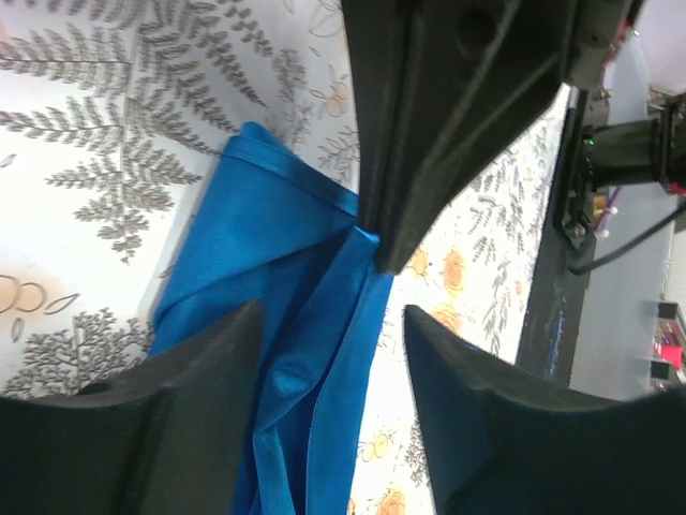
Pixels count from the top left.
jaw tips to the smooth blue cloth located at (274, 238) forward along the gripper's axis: 0.022 metres
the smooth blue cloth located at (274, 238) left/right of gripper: left
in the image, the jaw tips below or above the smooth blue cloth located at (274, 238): below
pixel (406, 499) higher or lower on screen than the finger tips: lower
